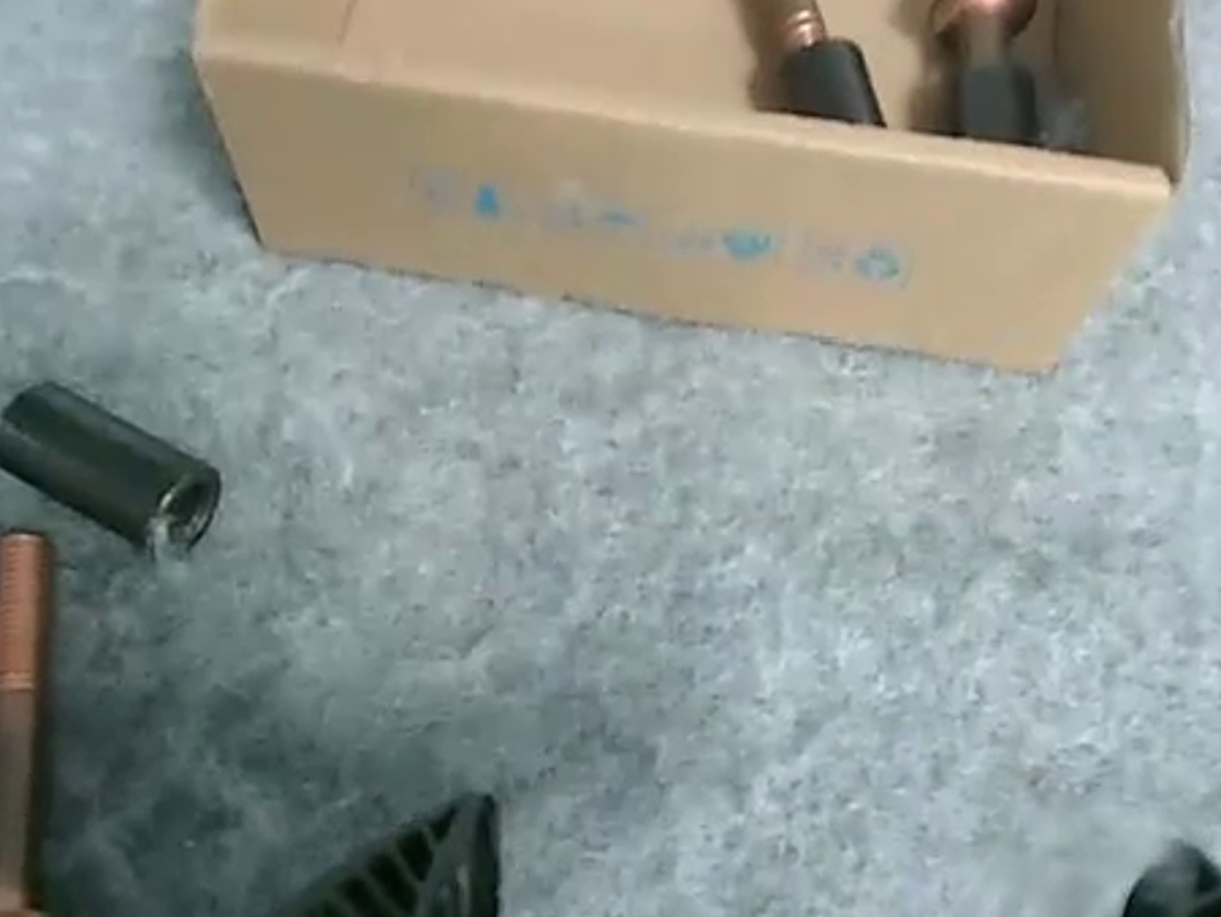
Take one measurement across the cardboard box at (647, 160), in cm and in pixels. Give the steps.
Actual size ≈ 15.5 cm
Endpoints: (231, 160), (1184, 160)
Apparent size = 1184 - 231 = 953 px
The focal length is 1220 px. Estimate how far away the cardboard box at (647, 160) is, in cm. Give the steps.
Distance = focal length · actual size / apparent size = 1220 · 15.5 / 953 = 19.8 cm
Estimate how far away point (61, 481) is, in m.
0.207
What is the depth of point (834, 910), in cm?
19.5
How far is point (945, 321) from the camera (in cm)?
22.1
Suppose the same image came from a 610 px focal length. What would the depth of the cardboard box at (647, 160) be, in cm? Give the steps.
Distance = focal length · actual size / apparent size = 610 · 15.5 / 953 = 9.9 cm
